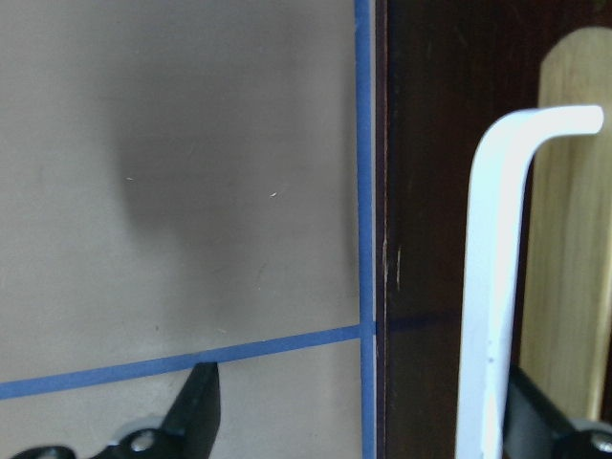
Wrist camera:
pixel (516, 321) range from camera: 0.16 metres.
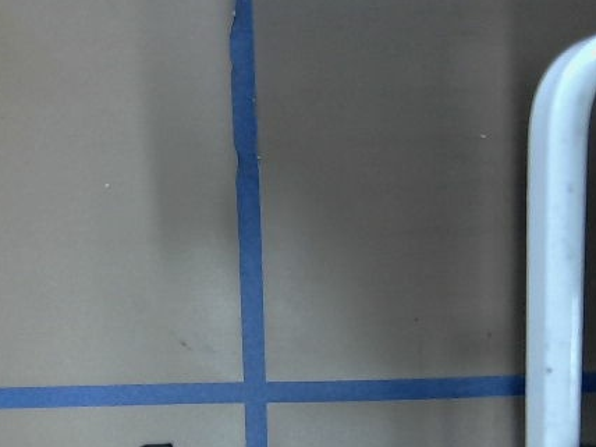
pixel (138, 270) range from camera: 0.29 metres.
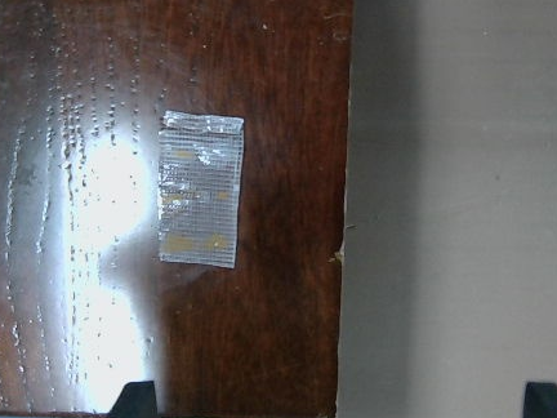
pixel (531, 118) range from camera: 0.43 metres.
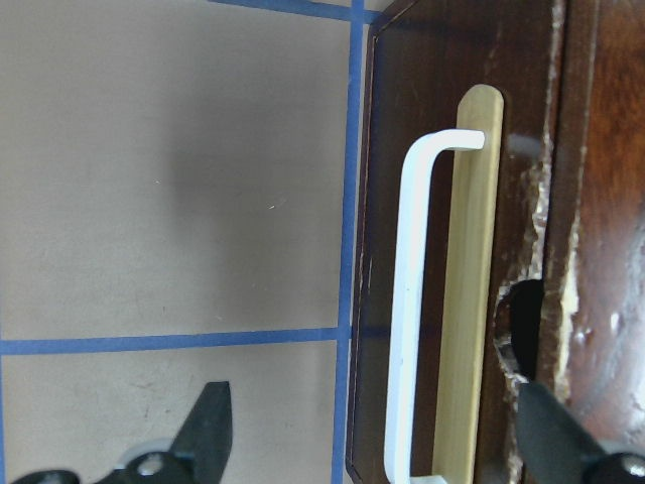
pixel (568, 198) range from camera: 0.16 metres.
